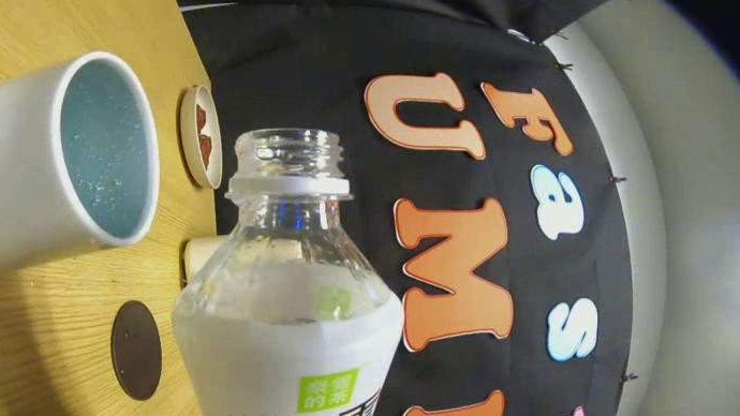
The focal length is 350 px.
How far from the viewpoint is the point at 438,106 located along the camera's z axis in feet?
2.957

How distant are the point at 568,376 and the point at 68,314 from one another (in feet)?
3.668

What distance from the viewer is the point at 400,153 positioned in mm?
813

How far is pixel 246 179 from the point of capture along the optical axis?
0.081 meters

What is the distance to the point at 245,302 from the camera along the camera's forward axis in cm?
6.8

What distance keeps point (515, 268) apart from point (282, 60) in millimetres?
828

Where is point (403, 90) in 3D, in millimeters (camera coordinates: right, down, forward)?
(103, -359, 891)

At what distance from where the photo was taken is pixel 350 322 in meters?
0.070

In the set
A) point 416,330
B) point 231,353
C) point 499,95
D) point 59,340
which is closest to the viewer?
point 231,353

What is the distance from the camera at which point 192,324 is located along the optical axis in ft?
0.216

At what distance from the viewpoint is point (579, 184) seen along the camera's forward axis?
1.009 m

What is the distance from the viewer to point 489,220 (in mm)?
816

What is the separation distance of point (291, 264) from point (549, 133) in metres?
1.189

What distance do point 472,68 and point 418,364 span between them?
978 millimetres

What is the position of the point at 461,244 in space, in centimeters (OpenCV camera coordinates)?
(20.8, 8.6, 77.2)

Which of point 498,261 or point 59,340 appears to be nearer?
point 59,340

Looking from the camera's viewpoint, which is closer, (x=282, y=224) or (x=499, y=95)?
(x=282, y=224)

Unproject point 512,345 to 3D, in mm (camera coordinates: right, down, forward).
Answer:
(367, 355, 754)

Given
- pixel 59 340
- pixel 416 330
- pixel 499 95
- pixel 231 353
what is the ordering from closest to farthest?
1. pixel 231 353
2. pixel 59 340
3. pixel 416 330
4. pixel 499 95

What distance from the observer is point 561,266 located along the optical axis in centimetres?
87.3

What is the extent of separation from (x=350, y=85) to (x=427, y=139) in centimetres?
24.5

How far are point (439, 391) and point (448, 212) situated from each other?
0.455m
